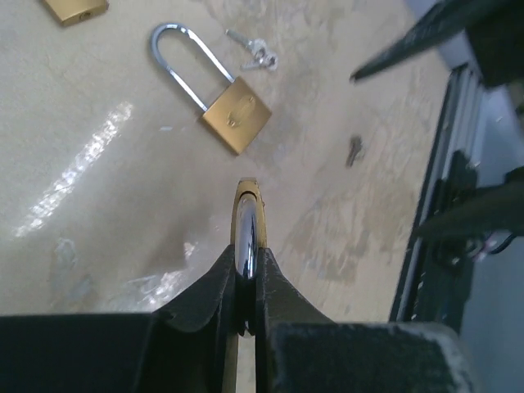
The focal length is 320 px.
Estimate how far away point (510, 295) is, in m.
0.562
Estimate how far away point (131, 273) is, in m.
0.222
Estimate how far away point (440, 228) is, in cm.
16.8
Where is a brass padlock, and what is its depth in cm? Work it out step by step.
Position in the image: (239, 114)
Endpoints: (153, 32), (257, 133)
Size in the image = √((257 − 153)² + (133 − 32)²) = 145 px
True size ≈ 11.3 cm
Distance from the camera = focal length × true size ÷ size in the image = 320 × 11.3 ÷ 145 = 24.9 cm
